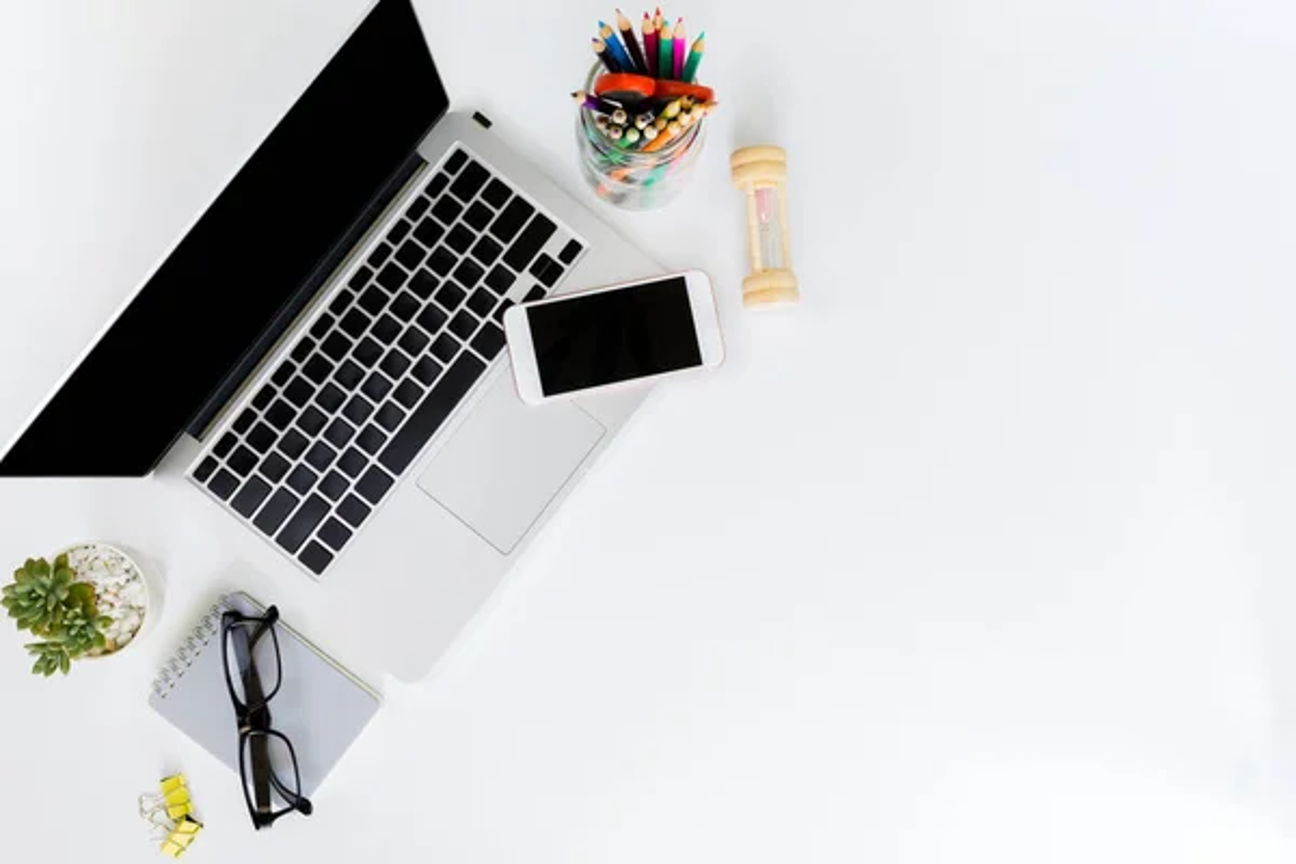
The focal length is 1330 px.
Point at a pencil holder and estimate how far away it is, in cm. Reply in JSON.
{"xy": [636, 165], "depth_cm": 81.1}
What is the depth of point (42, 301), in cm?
85.1
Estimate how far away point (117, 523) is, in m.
0.851
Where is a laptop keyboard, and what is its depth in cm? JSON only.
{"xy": [385, 363], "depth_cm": 86.1}
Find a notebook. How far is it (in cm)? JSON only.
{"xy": [294, 707], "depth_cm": 86.0}
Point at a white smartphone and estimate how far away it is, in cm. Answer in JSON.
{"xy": [614, 335], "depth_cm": 86.9}
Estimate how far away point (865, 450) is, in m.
0.884
